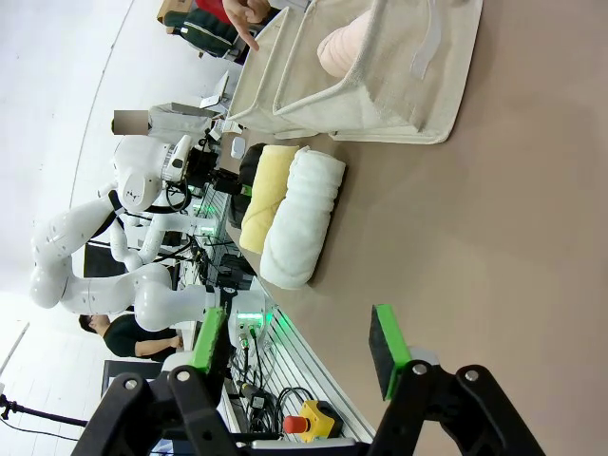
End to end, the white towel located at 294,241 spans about 20.4 cm.
